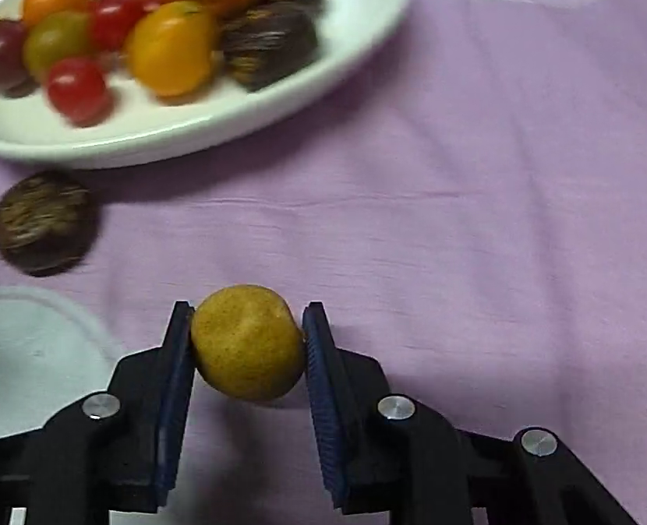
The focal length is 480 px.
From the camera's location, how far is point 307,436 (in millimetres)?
127

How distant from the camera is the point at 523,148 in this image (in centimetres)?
17.2

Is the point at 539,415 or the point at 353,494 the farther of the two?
the point at 539,415

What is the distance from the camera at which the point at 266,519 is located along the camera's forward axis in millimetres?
115

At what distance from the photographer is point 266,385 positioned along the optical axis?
108mm

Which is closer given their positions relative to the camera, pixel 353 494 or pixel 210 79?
pixel 353 494

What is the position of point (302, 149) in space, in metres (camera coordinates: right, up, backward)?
(-0.008, 0.043, -0.180)

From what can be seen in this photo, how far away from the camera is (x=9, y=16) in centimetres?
22.5

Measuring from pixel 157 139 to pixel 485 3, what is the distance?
0.623 ft

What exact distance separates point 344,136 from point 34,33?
15.5 cm

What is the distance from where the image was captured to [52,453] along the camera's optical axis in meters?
0.061

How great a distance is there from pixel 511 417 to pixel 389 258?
0.209 feet

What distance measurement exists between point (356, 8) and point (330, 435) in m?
0.202

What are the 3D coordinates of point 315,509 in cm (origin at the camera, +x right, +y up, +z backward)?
(0.0, -6.6, -11.6)

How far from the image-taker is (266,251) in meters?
0.158

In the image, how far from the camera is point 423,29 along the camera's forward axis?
8.40 inches

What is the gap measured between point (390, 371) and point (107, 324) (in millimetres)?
91

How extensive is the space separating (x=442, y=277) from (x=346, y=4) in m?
0.154

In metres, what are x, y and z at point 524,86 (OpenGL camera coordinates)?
(0.091, 0.073, -0.188)

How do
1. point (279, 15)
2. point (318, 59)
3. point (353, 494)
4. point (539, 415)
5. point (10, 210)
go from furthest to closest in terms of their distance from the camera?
point (318, 59) → point (279, 15) → point (10, 210) → point (539, 415) → point (353, 494)

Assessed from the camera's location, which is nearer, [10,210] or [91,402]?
[91,402]

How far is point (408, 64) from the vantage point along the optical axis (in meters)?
0.202

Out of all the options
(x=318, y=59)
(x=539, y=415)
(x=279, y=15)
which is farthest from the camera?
(x=318, y=59)
